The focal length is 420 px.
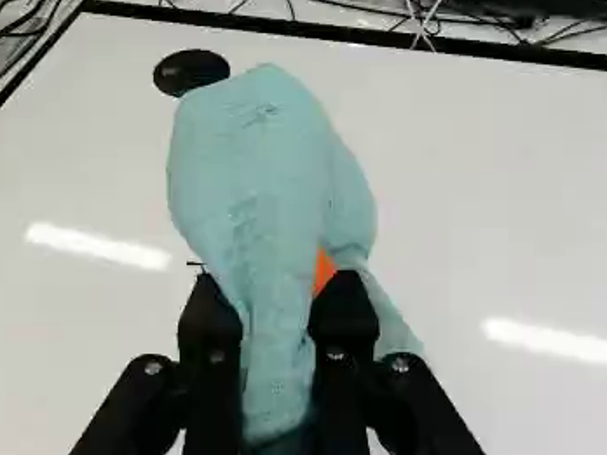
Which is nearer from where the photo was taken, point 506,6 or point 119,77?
point 119,77

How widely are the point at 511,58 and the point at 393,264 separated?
33.8cm

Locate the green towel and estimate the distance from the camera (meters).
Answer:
[267, 162], 0.130 meters

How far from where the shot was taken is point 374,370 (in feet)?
0.436

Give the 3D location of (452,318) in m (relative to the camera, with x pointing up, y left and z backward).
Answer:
(-0.064, -0.106, -0.317)

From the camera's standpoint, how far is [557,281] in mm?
339

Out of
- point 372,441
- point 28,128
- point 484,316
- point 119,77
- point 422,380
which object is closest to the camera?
point 422,380

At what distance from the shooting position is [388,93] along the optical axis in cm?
44.6

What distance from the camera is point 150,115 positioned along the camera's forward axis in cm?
40.5

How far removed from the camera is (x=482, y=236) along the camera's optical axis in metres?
0.357

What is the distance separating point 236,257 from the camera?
0.125 meters

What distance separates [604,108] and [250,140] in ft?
1.549

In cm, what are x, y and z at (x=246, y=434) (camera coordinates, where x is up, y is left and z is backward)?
(-5.2, 1.5, -10.9)

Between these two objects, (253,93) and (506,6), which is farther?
(506,6)

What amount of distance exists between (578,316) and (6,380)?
0.398 m

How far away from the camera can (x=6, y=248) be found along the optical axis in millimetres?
314

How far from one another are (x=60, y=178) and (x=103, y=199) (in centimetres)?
5.1

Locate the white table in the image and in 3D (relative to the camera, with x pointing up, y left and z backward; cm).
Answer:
[536,224], at (0.5, -19.5, -36.7)

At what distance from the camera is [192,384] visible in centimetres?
11.9
